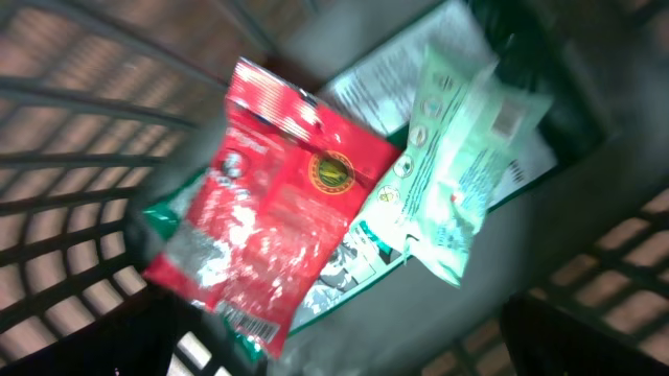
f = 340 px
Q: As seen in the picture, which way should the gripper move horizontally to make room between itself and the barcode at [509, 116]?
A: Left.
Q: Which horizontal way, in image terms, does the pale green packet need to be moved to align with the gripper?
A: Left.
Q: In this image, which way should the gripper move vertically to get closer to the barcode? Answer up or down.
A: Up.
